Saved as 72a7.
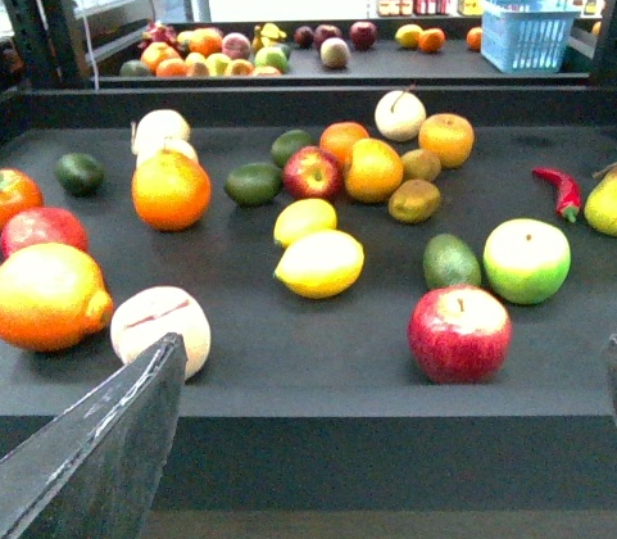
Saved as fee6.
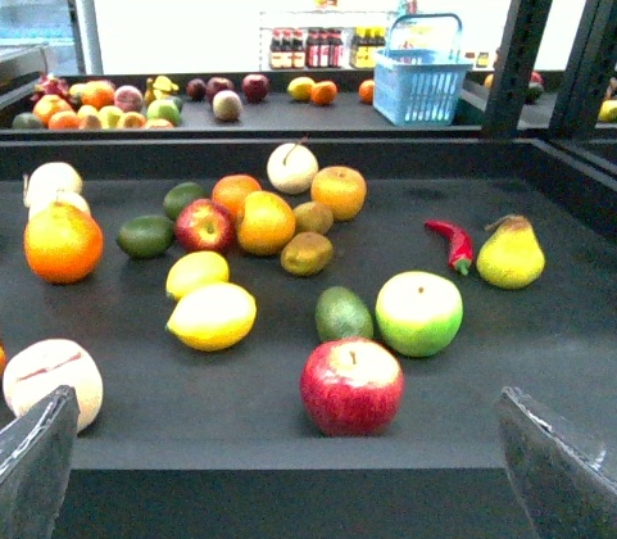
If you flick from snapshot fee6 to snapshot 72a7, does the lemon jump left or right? right
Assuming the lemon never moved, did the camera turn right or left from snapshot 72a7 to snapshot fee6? right
